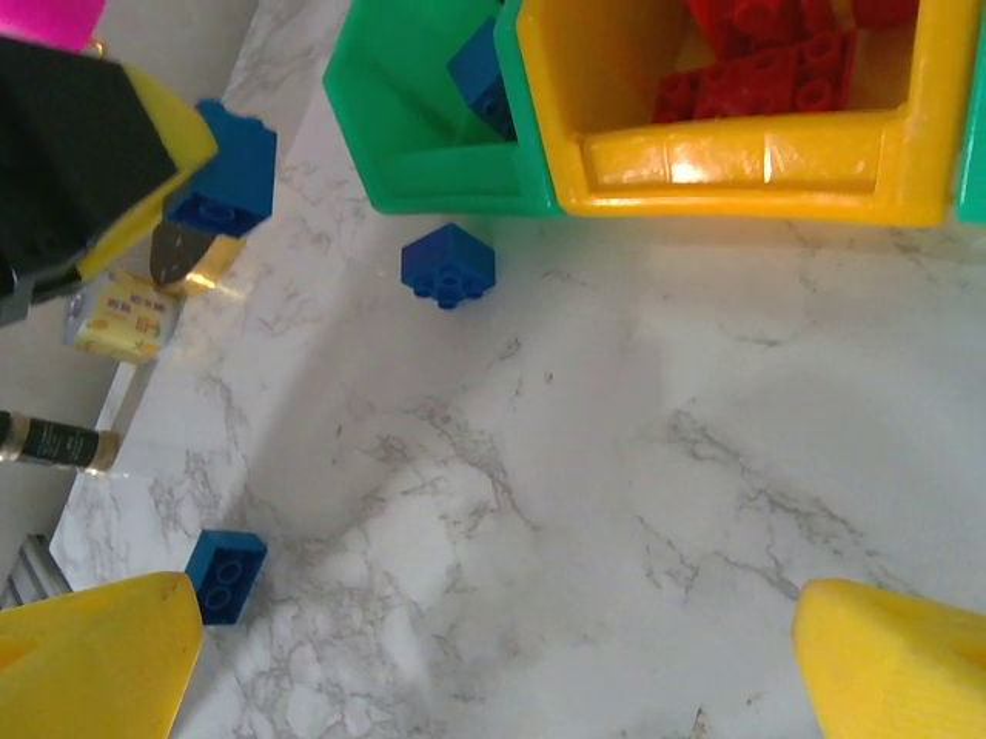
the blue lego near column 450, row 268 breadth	4.0 centimeters
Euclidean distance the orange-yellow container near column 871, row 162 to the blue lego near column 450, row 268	16.2 centimeters
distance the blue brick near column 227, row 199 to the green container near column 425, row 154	8.8 centimeters
